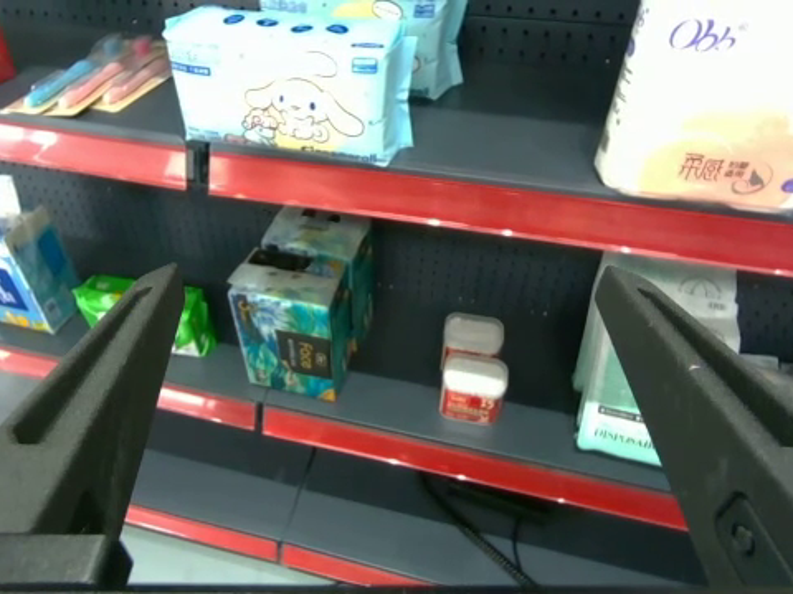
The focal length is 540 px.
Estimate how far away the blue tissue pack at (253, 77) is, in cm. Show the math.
Actual size ~ 20.5 cm
Opposite edges: (170, 68), (405, 94)
Size in pixels = sqrt((405 - 170)**2 + (94 - 68)**2) = 236 px
Depth = focal length * actual size / size in pixels = 540 * 20.5 / 236 = 46.9 cm
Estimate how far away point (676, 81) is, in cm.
38.1
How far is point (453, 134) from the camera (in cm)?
51.9
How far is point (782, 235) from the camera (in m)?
0.42
